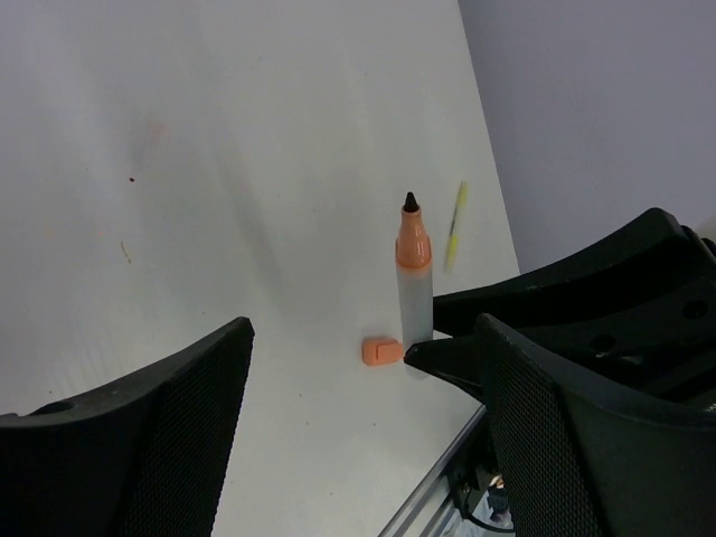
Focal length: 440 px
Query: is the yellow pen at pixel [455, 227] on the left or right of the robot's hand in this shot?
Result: right
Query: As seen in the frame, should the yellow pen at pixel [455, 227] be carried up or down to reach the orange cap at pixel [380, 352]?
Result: down
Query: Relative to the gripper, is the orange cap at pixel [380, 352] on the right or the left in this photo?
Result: right
